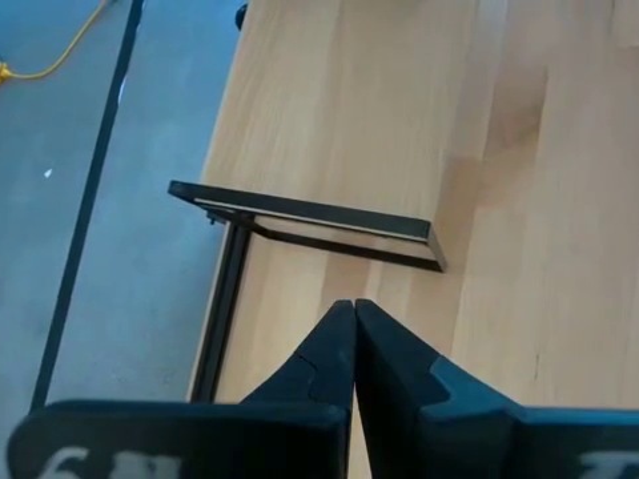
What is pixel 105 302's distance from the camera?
5.313ft

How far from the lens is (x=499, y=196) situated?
16.76 inches

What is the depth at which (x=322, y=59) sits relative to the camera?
35.0 cm

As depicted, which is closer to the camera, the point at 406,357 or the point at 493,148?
the point at 406,357

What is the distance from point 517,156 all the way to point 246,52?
0.903ft

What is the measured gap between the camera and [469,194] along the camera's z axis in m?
0.436

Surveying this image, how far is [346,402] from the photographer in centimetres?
6.0

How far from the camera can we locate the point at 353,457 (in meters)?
0.425

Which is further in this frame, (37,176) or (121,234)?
(37,176)

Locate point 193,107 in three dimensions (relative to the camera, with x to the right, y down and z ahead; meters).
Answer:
(-0.485, -0.511, 1.655)

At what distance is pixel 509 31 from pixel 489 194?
17.7cm

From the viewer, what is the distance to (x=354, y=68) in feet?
1.111

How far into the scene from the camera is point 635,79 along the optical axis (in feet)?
1.326

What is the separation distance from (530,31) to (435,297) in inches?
11.41

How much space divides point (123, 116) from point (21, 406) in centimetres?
123.7

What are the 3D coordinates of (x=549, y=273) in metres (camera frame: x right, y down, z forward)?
(0.212, 0.031, 0.399)

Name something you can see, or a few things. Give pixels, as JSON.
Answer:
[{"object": "black metal bracket", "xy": [308, 228]}]

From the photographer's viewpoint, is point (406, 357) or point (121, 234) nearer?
point (406, 357)
